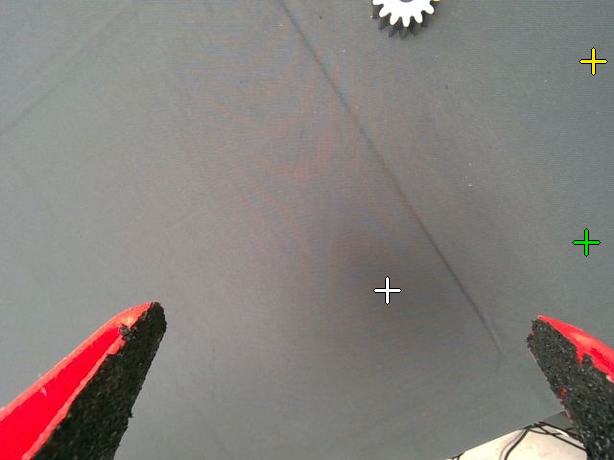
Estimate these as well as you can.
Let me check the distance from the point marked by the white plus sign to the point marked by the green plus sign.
0.14 meters
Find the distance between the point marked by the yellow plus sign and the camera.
0.24 meters
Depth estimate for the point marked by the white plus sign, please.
0.28 meters
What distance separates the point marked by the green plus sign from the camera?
0.26 meters
